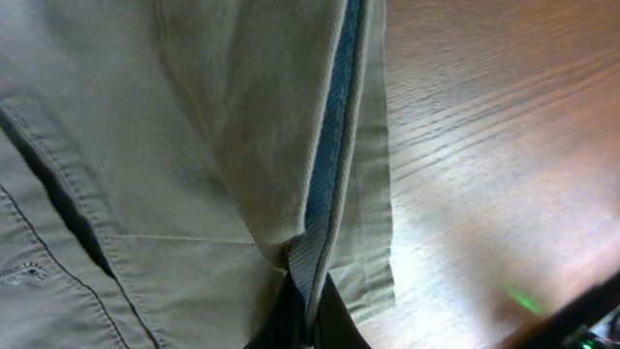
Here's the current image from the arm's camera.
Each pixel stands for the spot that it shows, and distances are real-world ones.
Between point x=569, y=21 and point x=432, y=199, what's the distance? Roughly is fine. Answer in a sentence.
Answer: The direct distance between point x=569, y=21 and point x=432, y=199 works out to 7 inches.
depth from camera for point x=75, y=251
Roughly is fine. Answer in a sentence.
Answer: The image puts point x=75, y=251 at a depth of 6 inches.
Distance of point x=281, y=298 from camera < 1.7 inches? Return a boolean.
Answer: False
Find out if point x=569, y=21 is farther than 4.2 inches from the camera
Return a boolean.
Answer: True
camera to point x=83, y=284 distance pls
Roughly is fine. Answer in a sentence.
Answer: The depth of point x=83, y=284 is 6 inches.
what depth is point x=48, y=102 at
Roughly is fine. Answer in a sentence.
Answer: Along the camera's viewing axis, point x=48, y=102 is 5 inches out.
Which one is closer up, point x=253, y=317 or point x=432, y=199? Answer in a sentence.
Answer: Between point x=253, y=317 and point x=432, y=199, the lens is nearest to point x=253, y=317.
